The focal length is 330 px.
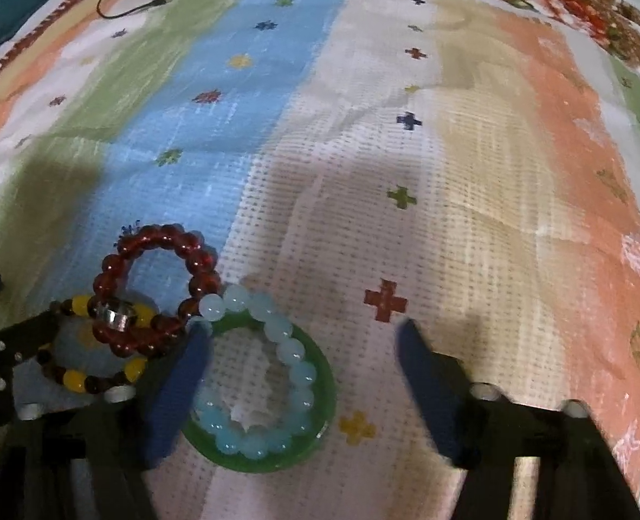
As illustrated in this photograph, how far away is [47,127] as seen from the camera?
0.208 meters

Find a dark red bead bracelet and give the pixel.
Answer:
(158, 287)

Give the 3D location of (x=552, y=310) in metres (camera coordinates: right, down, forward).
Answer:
(0.126, 0.028, 0.147)

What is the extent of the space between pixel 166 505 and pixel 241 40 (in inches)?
13.32

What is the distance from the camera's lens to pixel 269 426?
0.425 ft

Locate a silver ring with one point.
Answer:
(117, 315)

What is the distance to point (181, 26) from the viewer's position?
0.262 m

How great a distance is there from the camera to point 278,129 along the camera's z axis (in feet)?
0.636

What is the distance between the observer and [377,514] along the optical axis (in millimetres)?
112

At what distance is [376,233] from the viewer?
16.4cm

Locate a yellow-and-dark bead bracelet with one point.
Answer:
[92,353]

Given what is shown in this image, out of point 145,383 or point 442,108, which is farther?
point 442,108

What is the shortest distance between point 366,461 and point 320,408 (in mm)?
32

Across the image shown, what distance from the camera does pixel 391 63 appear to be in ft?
0.769

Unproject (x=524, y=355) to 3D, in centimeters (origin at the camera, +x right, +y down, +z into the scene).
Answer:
(10.1, 4.8, 13.9)

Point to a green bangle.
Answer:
(315, 434)

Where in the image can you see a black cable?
(160, 1)

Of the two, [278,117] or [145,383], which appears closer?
[145,383]

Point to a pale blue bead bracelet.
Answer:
[266,374]

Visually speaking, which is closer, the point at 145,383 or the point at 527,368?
the point at 145,383

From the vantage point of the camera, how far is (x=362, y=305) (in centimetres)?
15.0

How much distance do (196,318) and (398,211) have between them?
0.112m

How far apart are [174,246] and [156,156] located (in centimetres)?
7.1
